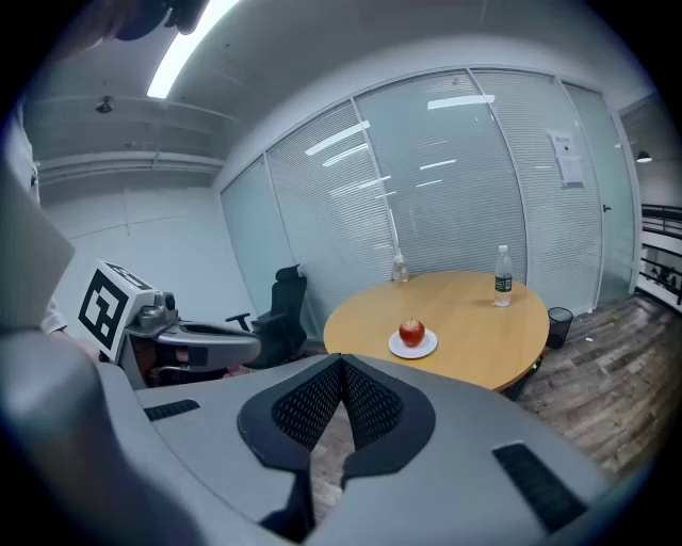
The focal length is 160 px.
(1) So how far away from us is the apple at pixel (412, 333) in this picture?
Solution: I'd say 419 mm.
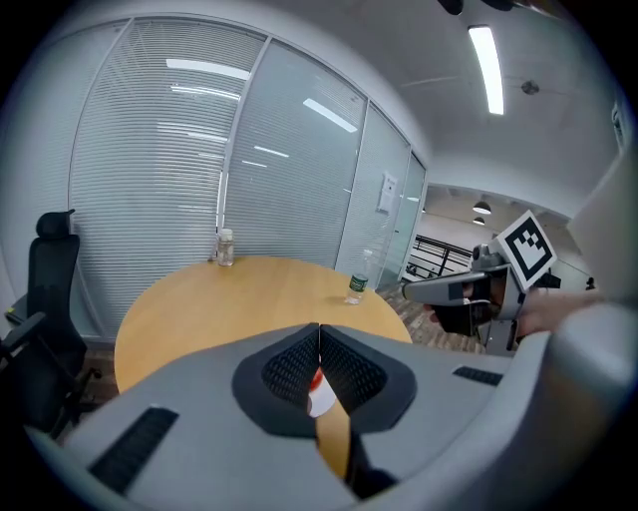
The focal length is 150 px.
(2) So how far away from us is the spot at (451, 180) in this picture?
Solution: I'd say 2196 mm.
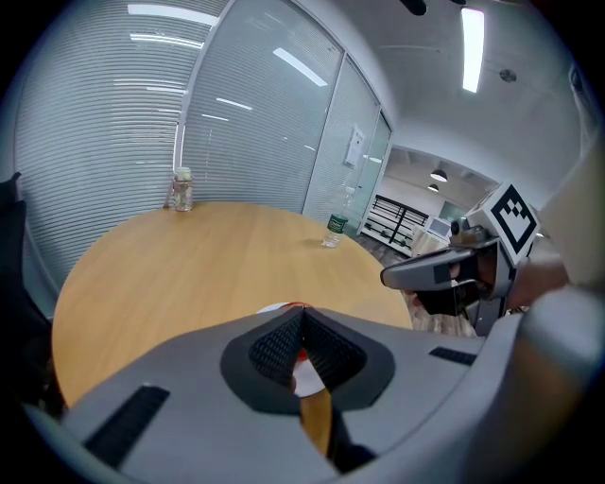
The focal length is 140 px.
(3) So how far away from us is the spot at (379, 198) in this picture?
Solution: I'd say 3330 mm.
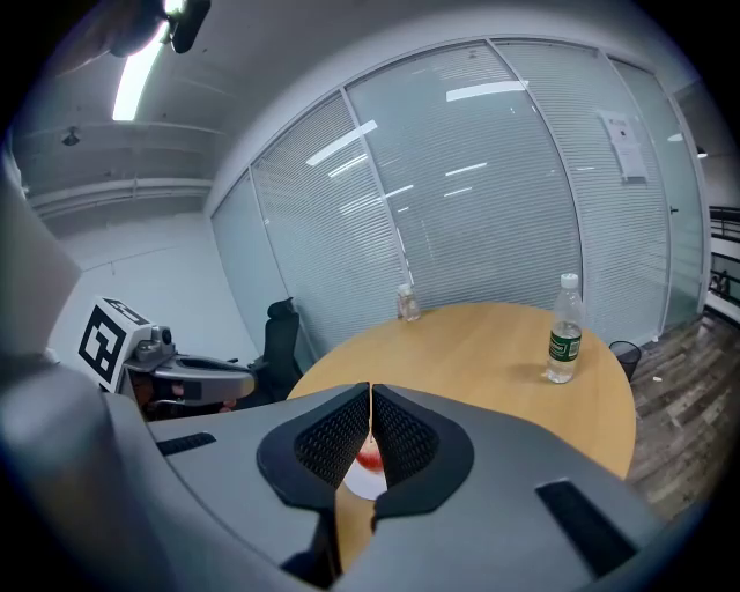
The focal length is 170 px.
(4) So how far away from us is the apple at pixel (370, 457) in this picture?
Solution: I'd say 202 mm.
